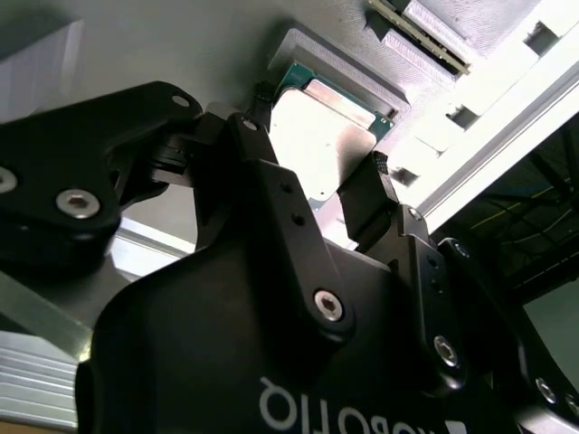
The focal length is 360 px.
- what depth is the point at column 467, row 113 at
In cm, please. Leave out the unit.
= 16.6
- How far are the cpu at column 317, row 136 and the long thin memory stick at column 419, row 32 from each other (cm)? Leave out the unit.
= 5.3
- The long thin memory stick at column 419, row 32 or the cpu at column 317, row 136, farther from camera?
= cpu
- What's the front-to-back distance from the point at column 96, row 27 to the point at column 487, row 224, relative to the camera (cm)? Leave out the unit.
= 116.1
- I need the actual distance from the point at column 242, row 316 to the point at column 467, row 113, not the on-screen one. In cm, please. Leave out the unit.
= 15.1
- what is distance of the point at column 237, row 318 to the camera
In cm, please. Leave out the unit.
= 6.7
